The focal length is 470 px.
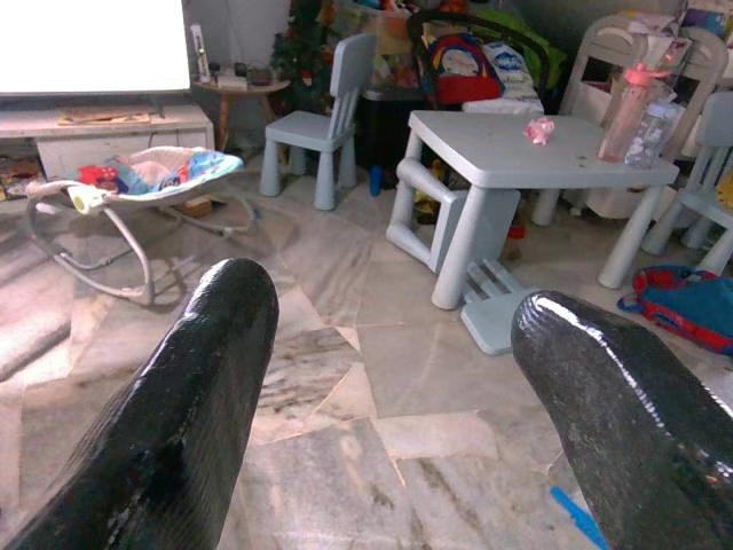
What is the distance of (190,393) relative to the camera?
61 millimetres

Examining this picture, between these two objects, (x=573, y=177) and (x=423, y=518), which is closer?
(x=423, y=518)

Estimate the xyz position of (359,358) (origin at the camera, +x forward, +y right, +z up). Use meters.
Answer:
(1.219, -0.030, -0.219)

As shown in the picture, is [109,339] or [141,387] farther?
[109,339]

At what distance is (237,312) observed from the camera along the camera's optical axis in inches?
3.23

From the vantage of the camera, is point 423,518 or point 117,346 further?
point 117,346

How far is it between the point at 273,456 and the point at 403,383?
363 mm

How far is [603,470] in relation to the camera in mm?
73

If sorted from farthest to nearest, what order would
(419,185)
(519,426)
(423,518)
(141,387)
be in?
(419,185)
(519,426)
(423,518)
(141,387)

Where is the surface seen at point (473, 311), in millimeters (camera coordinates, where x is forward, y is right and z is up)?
(1382, 303, -111)

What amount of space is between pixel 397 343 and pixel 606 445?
122.0 cm

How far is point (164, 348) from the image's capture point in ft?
0.23

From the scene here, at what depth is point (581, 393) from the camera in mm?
78

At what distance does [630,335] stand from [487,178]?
1182mm

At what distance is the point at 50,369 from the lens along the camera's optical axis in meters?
1.07

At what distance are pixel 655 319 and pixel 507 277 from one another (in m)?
0.48

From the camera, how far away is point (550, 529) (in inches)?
36.32

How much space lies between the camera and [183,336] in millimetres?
71

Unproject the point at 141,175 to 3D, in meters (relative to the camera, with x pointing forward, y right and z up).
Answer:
(1.508, -0.740, 0.315)

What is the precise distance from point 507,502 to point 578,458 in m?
1.01

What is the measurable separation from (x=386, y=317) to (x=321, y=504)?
569mm

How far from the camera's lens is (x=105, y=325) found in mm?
1198

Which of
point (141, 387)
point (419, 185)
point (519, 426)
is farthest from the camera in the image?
point (419, 185)
